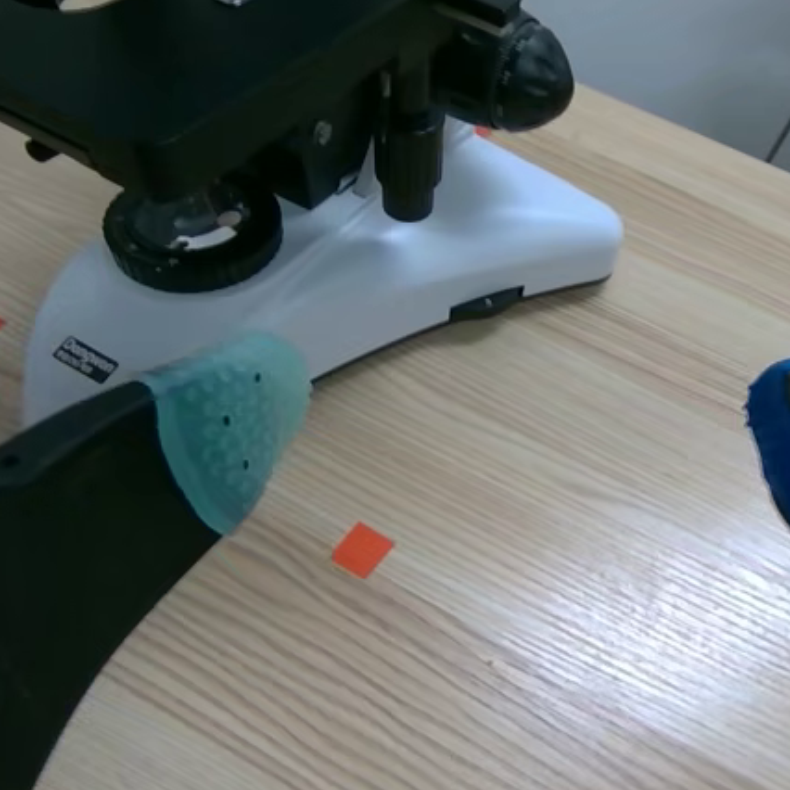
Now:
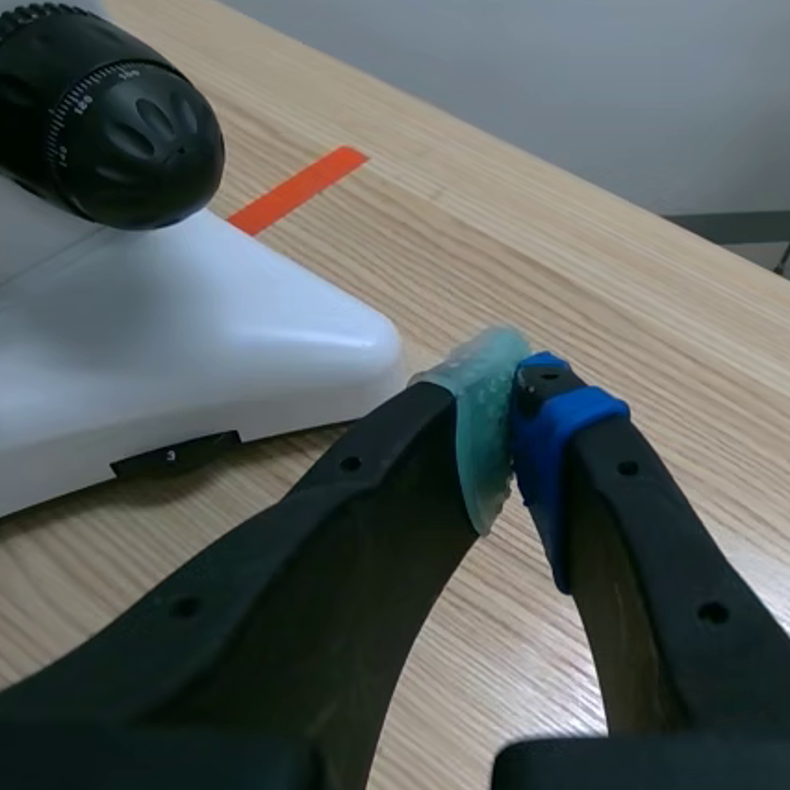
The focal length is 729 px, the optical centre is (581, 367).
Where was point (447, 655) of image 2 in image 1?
[694, 423]
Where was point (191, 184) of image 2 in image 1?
[563, 99]
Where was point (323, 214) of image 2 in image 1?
hidden
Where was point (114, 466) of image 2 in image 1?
[451, 310]
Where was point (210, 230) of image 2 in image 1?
[487, 147]
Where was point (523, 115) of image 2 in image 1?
hidden
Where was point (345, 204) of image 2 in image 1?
[512, 142]
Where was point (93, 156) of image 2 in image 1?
[523, 78]
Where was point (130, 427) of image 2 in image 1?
[473, 278]
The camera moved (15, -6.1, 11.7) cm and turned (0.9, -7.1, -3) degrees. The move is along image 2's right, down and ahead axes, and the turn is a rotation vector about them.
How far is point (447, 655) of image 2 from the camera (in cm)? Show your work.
In image 1: (694, 423)
Lens distortion: small
Corrected for the turn = (694, 423) rotated by (-0.9, 7.1, 3) degrees = (785, 445)
Parallax in x = 785 - 447 = 338 px
Pixels from centre = 785 - 581 = 204 px
Depth = (focal length * move right - pixels from centre * move ahead) / parallax = (729 * 15 - 204 * 11.7) / 338 = (10935 - 2386.8) / 338 = 8548.2 / 338 = 25.3 cm
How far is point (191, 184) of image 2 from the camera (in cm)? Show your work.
In image 1: (563, 99)
Lens distortion: small
Corrected for the turn = (563, 99) rotated by (-0.9, 7.1, 3) degrees = (667, 112)
Parallax in x = 667 - 191 = 476 px
Pixels from centre = 667 - 581 = 86 px
Depth = (focal length * move right - pixels from centre * move ahead) / parallax = (729 * 15 - 86 * 11.7) / 476 = (10935 - 1006.2) / 476 = 9928.8 / 476 = 20.9 cm
